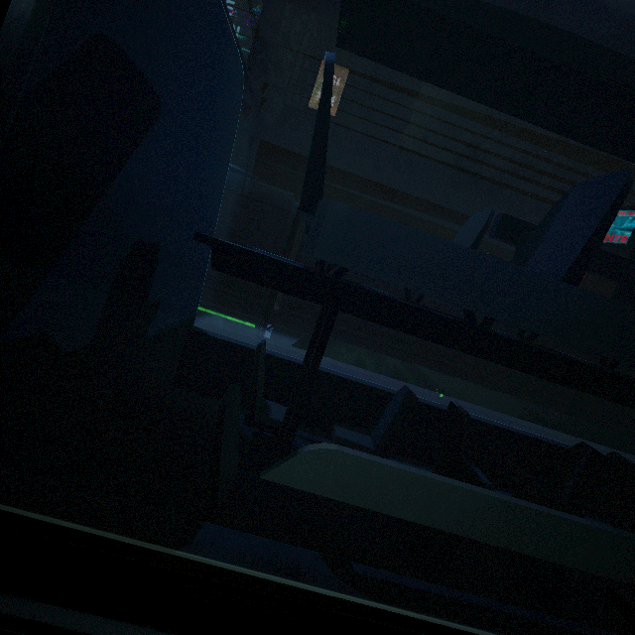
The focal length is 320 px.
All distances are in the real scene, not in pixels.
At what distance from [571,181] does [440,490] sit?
44.6 metres

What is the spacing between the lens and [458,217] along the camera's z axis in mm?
24703

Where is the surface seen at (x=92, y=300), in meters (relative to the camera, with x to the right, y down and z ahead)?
(-1.28, -0.10, 1.81)

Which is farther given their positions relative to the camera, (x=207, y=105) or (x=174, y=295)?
(x=174, y=295)

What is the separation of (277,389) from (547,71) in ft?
11.8

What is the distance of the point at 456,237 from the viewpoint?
3127 mm

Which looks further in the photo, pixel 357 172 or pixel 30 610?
pixel 357 172

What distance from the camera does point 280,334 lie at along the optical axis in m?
7.96

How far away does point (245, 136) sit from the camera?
23438mm

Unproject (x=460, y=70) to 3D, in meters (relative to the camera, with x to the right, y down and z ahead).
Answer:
(1.01, -1.73, 2.23)

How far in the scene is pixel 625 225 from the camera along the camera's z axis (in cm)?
1238

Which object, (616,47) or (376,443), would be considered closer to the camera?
(376,443)

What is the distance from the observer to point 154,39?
1.62m

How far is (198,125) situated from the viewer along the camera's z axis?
7.79 feet

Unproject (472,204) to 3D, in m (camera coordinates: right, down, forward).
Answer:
(12.01, -8.71, 24.56)

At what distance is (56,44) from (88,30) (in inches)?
7.4

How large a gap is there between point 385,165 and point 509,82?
81.0 ft

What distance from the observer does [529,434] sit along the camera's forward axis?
13.4ft

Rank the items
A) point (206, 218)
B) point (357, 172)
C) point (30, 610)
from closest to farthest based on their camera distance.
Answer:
point (30, 610), point (206, 218), point (357, 172)

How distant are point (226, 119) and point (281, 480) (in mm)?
2947

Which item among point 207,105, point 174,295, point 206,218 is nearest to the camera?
point 207,105

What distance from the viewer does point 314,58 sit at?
106ft

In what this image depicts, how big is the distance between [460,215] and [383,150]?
7.83 meters
